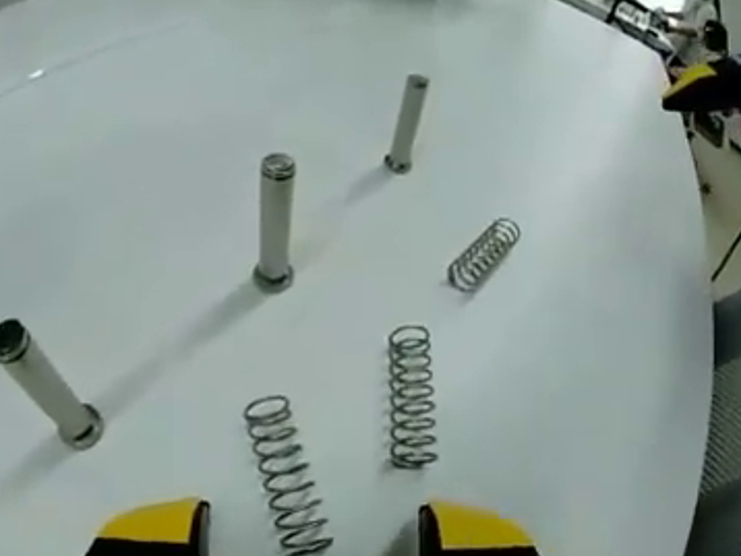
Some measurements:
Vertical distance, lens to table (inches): 5.5
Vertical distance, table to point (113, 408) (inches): 0.0
